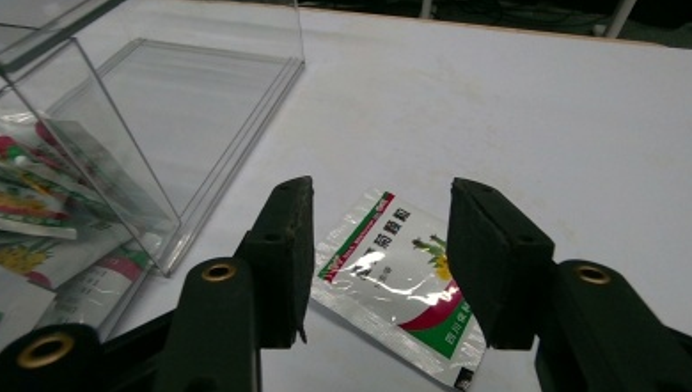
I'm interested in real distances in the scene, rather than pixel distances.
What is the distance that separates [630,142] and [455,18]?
164.7 cm

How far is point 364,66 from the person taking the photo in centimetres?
29.1

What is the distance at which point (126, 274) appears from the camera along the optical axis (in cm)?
16.7

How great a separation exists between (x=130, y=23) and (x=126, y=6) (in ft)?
0.728

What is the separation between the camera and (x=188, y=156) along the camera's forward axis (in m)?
0.230

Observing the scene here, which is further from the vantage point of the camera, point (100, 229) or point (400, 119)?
point (400, 119)

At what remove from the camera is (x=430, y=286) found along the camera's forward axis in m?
0.173

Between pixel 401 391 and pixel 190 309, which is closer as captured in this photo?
pixel 190 309

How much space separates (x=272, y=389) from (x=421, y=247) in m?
0.090

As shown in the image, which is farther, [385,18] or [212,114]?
[385,18]

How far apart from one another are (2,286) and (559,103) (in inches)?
11.75

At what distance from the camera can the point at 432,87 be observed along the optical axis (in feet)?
0.892

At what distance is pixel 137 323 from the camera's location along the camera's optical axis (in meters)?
0.167

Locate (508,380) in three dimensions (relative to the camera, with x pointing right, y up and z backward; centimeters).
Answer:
(6.3, -7.2, -14.9)

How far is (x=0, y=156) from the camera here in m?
0.124

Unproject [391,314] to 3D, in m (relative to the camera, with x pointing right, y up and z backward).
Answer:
(0.020, -0.051, -0.166)

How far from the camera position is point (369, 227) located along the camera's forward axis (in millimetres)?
195

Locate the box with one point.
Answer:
(180, 98)
